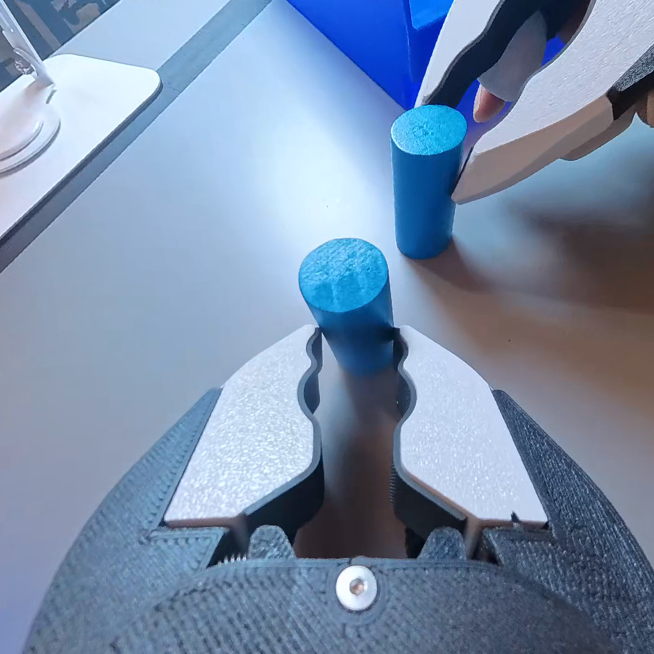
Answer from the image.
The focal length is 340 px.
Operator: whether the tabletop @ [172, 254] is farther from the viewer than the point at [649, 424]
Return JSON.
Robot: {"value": true}
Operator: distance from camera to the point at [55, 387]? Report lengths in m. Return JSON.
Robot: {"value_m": 0.197}
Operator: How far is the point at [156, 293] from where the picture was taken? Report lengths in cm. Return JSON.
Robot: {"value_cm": 21.3}
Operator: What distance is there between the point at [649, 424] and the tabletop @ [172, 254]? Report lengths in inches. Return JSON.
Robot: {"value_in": 10.1}
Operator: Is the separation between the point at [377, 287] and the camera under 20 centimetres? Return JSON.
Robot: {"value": true}
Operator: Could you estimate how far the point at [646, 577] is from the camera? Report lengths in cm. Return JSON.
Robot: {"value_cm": 4.7}
